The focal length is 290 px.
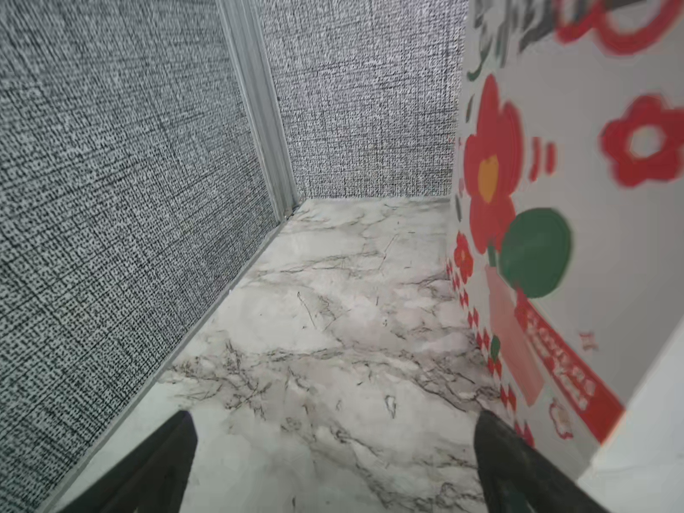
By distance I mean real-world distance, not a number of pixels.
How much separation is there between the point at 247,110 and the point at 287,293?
32.5cm

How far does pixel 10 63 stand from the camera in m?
0.211

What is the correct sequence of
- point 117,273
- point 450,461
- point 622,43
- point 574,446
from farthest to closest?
1. point 117,273
2. point 450,461
3. point 574,446
4. point 622,43

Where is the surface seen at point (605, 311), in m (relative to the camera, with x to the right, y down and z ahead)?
(0.089, 0.017, 0.101)

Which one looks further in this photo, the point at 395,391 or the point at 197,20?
the point at 197,20

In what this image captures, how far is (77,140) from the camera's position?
253mm

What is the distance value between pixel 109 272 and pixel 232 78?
32.6 centimetres

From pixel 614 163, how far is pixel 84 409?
0.402m

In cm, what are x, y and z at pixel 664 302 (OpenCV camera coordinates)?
(8.8, 1.2, 8.2)

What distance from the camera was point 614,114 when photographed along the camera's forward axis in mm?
86

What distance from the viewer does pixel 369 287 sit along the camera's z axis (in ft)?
1.030

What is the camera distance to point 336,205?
0.494 metres

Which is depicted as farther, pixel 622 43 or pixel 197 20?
pixel 197 20

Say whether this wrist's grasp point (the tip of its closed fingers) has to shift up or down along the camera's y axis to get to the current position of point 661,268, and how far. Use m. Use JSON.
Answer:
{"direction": "up", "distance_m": 0.050}

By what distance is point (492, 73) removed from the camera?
0.508 ft

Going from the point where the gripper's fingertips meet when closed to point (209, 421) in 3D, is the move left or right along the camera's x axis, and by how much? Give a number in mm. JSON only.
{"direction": "left", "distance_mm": 98}

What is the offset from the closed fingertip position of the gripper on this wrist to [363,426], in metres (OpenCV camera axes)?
(0.019, 0.058, 0.106)

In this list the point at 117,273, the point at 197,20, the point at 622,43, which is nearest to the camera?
the point at 622,43

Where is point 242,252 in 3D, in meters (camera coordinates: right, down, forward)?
(-0.169, -0.006, 0.479)

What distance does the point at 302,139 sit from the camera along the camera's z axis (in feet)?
1.715

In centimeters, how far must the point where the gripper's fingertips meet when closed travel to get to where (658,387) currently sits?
10.7

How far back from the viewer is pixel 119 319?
290 millimetres

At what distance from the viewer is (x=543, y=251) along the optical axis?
12.9cm

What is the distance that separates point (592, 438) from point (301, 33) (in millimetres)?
524

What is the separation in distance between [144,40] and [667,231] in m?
0.437

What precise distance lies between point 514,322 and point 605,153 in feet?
0.327

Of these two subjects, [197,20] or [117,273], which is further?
[197,20]
